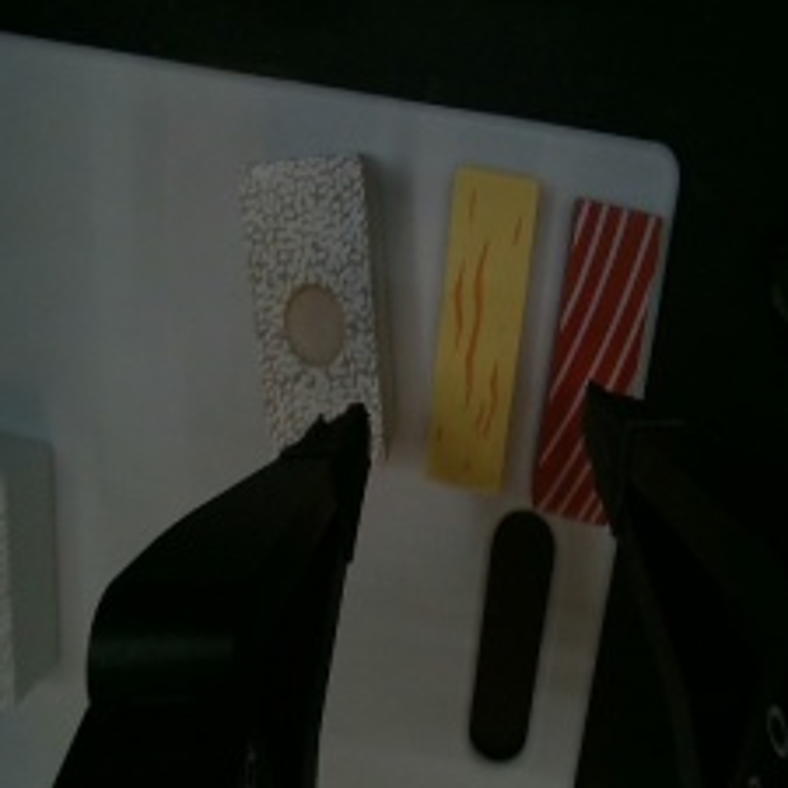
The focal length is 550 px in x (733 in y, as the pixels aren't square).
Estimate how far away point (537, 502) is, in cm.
17.6
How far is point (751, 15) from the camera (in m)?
0.155
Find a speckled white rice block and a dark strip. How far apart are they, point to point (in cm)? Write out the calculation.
Speckled white rice block: at (313, 288), depth ~ 15.7 cm
Dark strip: at (513, 628), depth ~ 19.6 cm
Gap in the image plane ~ 10.7 cm
Depth gap = 19.6 - 15.7 = 3.9 cm
Straight-line distance = sqrt(gap in the image plane**2 + depth gap**2) = sqrt(10.7**2 + 3.9**2) = 11.4 cm
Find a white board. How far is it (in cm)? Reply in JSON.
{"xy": [141, 190], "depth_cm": 17.7}
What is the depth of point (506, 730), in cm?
20.4
